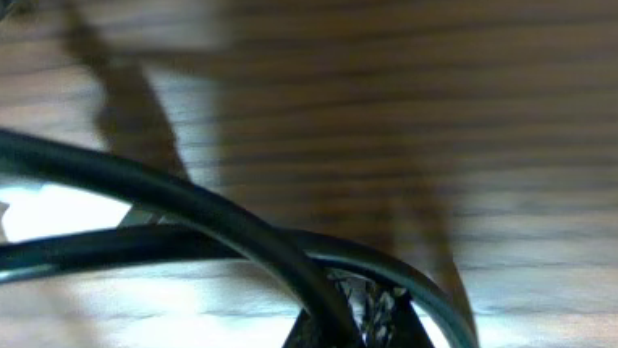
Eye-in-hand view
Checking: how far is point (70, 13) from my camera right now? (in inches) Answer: 3.4 in.
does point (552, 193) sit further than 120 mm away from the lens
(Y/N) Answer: N
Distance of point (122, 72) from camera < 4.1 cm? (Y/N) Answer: N
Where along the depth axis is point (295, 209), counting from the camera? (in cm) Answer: I'd say 9.5 cm.
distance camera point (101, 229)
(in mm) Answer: 85 mm or so.
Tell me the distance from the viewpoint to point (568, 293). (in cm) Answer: Maybe 9.6 cm.
